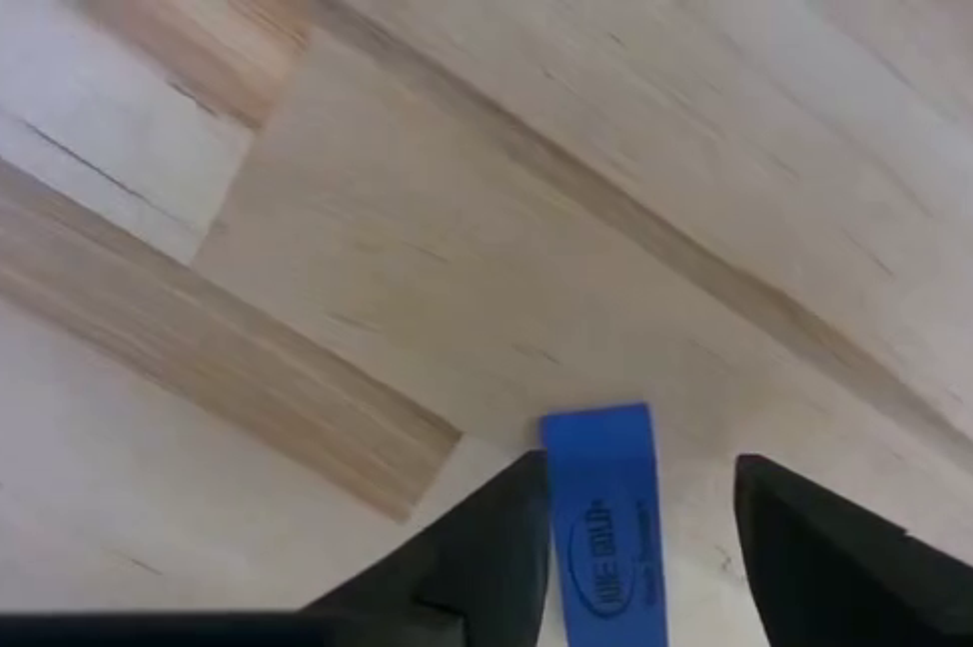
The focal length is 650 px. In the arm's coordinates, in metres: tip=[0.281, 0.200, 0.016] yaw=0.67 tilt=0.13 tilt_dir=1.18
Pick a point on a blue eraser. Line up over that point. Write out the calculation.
Blue eraser: pixel (600, 440)
Spot straight below the gripper: (641, 470)
Gap right in the image ~ -0.006 m
Gap up in the image ~ 0.005 m
Image right, in the arm's axes = (cos(yaw), sin(yaw)) = (cos(0.67), sin(0.67)) = (0.784, 0.621)
Image up, in the arm's axes = (-sin(yaw), cos(yaw)) = (-0.621, 0.784)
Move = gap right * image right + gap up * image up = -0.006 * (0.784, 0.621) + 0.005 * (-0.621, 0.784) = (-0.008, 0.000) m
Goal = tip + move = (0.281, 0.200) + (-0.008, 0.000) = (0.273, 0.200) m
Distance to move = sqrt((-0.008)**2 + 0.000**2) = 0.008 m
Lined up already (within 0.02 m)? 0.008 < 0.02, so yes
